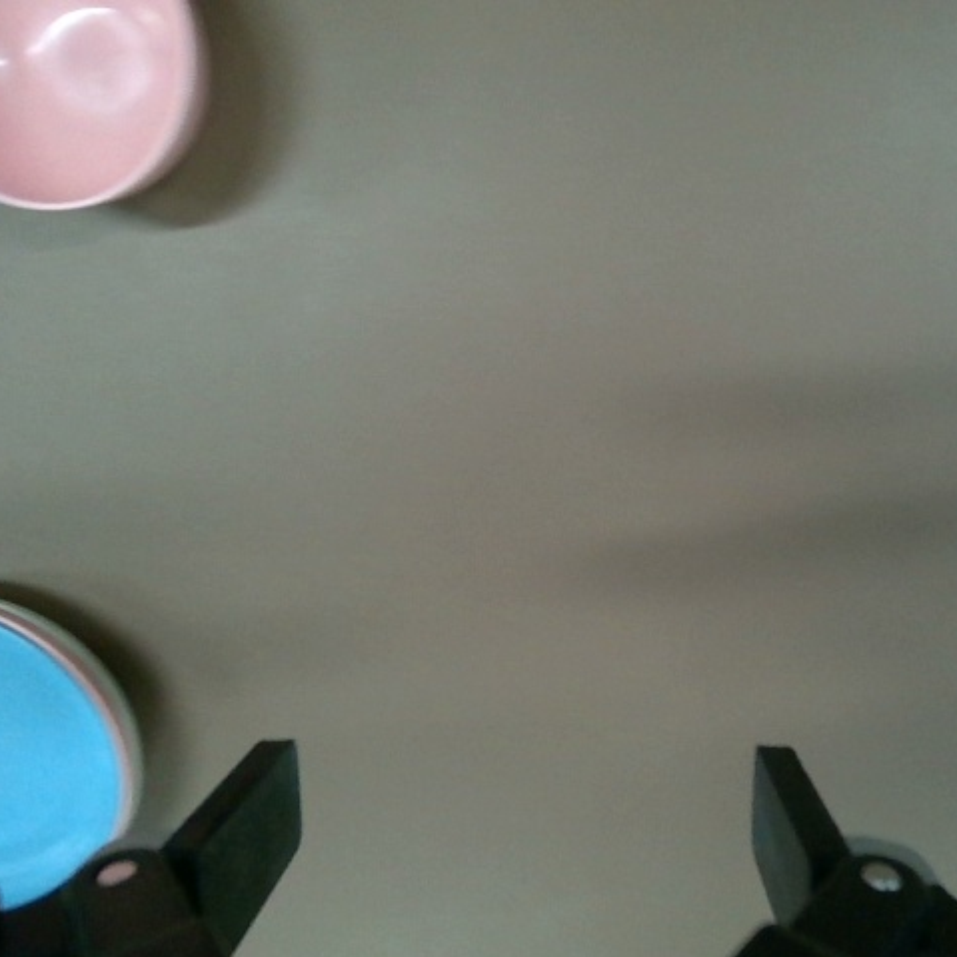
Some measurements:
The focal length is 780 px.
### What is the fingertip distance to the pink plate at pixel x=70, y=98? Measure in millimeters. Answer in JSON.
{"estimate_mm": 387}

